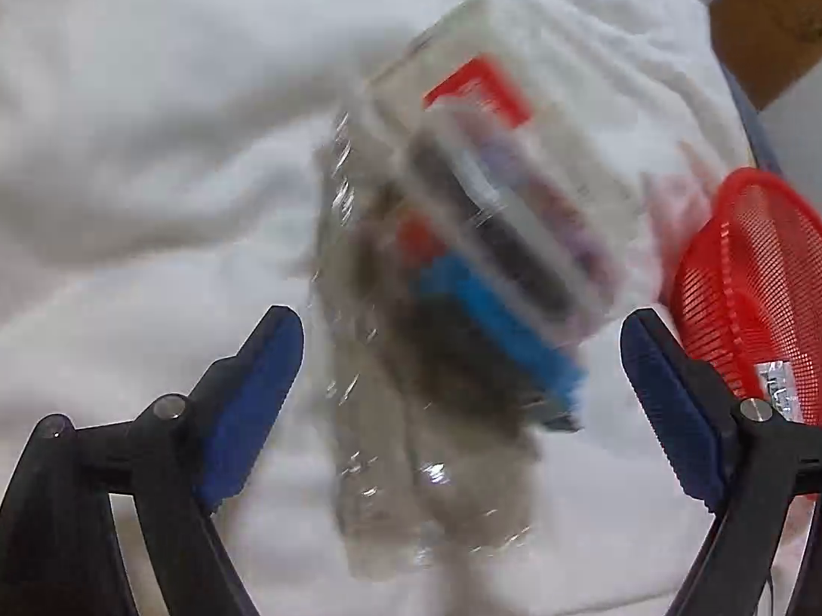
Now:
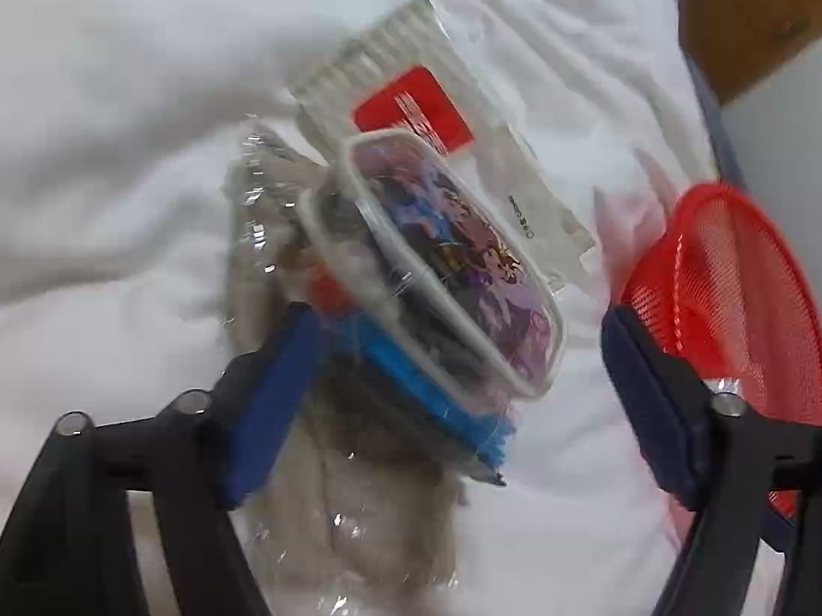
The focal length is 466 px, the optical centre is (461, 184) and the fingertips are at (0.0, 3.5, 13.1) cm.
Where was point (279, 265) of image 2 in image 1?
[370, 220]
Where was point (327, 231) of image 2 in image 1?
[419, 181]
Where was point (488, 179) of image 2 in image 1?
[550, 152]
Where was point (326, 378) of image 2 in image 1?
[409, 326]
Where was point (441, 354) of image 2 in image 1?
[520, 296]
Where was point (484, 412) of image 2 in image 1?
[559, 356]
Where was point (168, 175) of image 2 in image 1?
[261, 150]
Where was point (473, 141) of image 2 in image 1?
[534, 119]
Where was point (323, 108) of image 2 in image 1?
[396, 96]
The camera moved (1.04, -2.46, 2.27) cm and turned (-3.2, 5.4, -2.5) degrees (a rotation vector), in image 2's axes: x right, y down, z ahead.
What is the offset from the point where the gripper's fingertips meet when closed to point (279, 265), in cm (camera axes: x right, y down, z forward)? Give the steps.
Match in image 1: (370, 220)
Lens distortion: too large to triangulate
Depth ~ 15.6 cm
Right of the camera ~ -6.5 cm
Down from the camera ~ 2.9 cm
Offset = (right, down, depth) - fingertips = (-6.5, 2.9, 15.6) - (0.0, 3.5, 13.1) = (-6.5, -0.6, 2.5) cm
Is that point where the fingertips would close? no
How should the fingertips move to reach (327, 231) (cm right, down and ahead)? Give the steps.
Match in image 1: (419, 181)
Lens distortion: small
Corrected for the turn = (419, 181) rotated by (3.2, -5.4, 2.5) degrees = (375, 152)
Shift in y = 152 - 231 = -79 px
Pixels from centre = 152 - 184 = -32 px
Depth = (focal length * move down - pixels from centre * move ahead) / shift = (466 * (-2.46) - (-32) * 2.27) / (-79) = (-1146.36 - (-72.64)) / (-79) = -1073.72 / (-79) = 13.6 cm
Right of the camera ~ -4.1 cm
Down from the camera ~ 1.4 cm
Offset = (right, down, depth) - fingertips = (-4.1, 1.4, 13.6) - (0.0, 3.5, 13.1) = (-4.1, -2.1, 0.5) cm
Is that point where the fingertips would close? maybe
